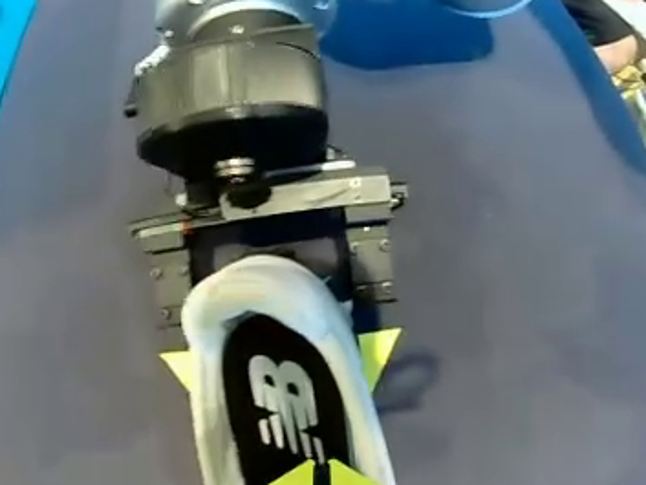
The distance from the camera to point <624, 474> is 20.0 centimeters.
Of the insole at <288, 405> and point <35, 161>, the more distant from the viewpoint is point <35, 161>.
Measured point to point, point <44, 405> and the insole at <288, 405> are 18.6 centimeters apart.
